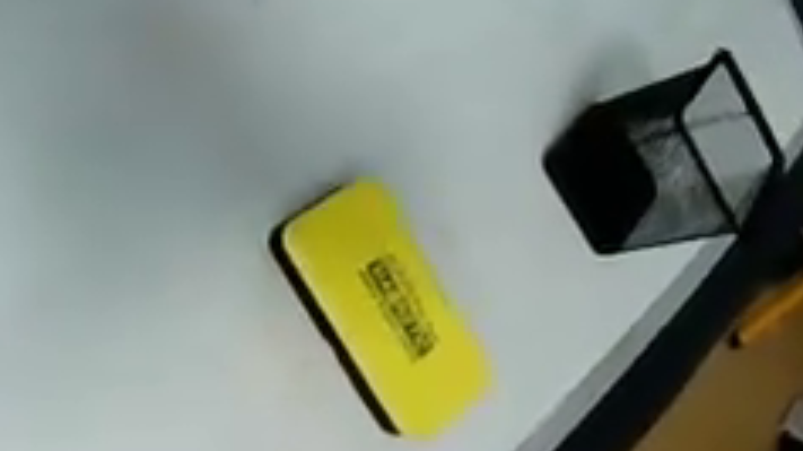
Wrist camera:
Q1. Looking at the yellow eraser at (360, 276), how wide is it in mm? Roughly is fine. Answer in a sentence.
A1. The true width of the yellow eraser at (360, 276) is 51 mm.

